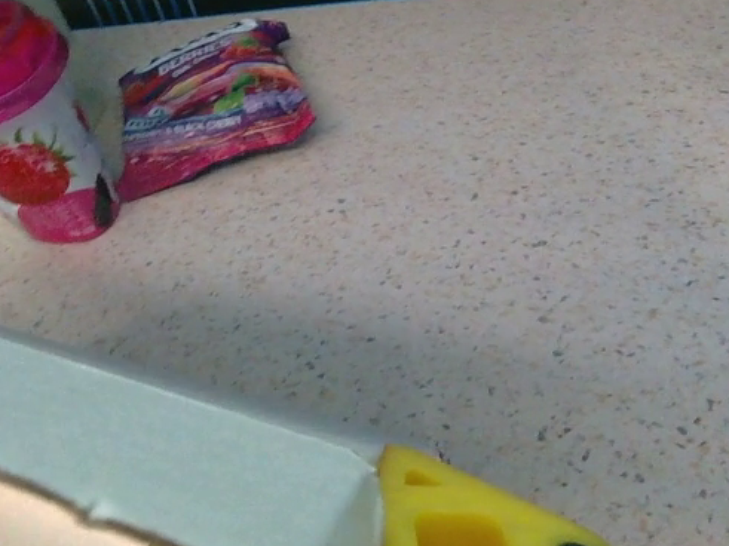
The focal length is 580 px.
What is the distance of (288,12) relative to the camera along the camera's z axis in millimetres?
503

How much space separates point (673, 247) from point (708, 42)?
184 mm

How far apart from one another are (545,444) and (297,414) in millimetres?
96

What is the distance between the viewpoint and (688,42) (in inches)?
14.29

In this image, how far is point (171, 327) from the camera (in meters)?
0.280

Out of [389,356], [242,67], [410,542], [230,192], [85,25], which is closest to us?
[410,542]

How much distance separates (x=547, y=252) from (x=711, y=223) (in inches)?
2.96

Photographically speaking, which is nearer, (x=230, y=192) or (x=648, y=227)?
(x=648, y=227)

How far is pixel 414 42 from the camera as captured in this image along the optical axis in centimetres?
42.6

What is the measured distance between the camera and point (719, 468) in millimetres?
193

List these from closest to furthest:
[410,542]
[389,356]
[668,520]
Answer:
[410,542]
[668,520]
[389,356]

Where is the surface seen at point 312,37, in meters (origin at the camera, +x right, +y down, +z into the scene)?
(-0.042, -0.188, 0.462)

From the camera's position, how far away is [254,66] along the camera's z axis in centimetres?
37.5

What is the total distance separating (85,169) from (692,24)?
0.387 metres

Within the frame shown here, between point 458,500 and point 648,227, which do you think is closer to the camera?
point 458,500

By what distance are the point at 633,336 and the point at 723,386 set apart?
0.036 meters

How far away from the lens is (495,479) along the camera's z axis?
0.204 m

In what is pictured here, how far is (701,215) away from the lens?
0.874 ft

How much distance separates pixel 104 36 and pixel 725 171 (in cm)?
53.1

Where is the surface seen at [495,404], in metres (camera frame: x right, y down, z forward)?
(0.050, 0.050, 0.223)

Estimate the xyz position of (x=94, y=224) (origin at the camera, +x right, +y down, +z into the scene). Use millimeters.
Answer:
(-155, -28, 331)

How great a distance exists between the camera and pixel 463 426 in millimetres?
220

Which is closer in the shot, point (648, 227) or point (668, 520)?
point (668, 520)
